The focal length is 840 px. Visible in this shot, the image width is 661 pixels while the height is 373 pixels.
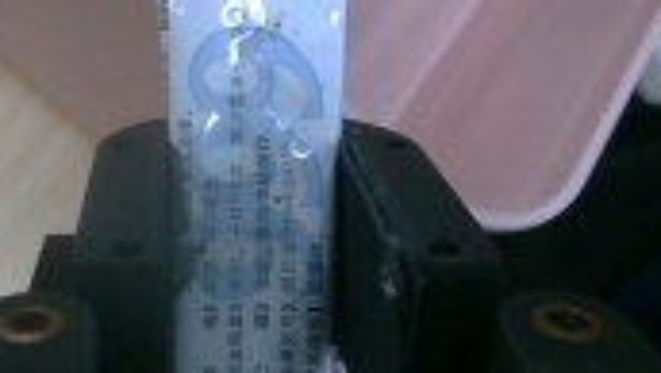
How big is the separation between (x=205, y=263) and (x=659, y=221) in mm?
375

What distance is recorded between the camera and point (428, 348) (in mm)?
79

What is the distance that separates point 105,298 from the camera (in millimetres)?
73

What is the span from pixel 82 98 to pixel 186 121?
0.525 feet

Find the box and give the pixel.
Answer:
(513, 24)

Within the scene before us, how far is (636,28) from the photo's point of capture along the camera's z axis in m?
0.215

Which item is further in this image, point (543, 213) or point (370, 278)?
point (543, 213)

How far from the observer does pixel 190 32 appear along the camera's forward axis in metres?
0.092

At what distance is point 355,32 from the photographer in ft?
1.046

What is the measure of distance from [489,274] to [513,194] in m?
0.124

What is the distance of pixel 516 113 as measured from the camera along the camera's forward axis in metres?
0.245

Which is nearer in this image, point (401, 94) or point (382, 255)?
point (382, 255)

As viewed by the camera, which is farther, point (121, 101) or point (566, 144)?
point (121, 101)

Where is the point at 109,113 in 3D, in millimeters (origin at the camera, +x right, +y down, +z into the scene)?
(-65, -21, 239)

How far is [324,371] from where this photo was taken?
0.325ft

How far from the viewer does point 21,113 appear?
0.854ft

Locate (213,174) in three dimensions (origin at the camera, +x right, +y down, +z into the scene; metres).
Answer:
(-0.014, -0.001, 0.095)
